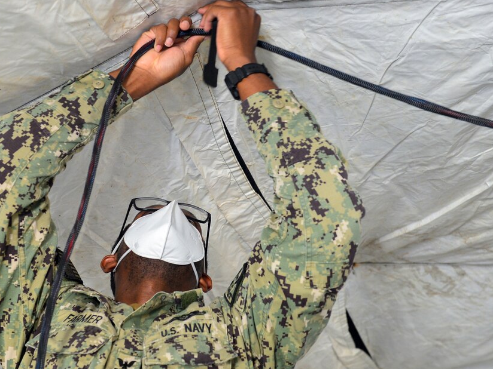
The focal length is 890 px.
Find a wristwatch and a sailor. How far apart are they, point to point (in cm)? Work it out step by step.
Wristwatch: at (242, 75), depth ≈ 130.0 cm
Sailor: at (157, 257), depth ≈ 139.9 cm
Gap across the image ≈ 29.8 cm
Depth gap = 139.9 − 130.0 = 9.9 cm
Total distance = √(gap across the image² + depth gap²) = √(29.8² + 9.9²) = 31.4 cm
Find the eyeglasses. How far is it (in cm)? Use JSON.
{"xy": [161, 202], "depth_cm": 160.2}
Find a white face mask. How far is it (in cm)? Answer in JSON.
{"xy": [165, 237], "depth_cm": 139.4}
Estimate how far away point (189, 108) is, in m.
1.453
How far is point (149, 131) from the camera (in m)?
1.483
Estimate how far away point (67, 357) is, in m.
1.296
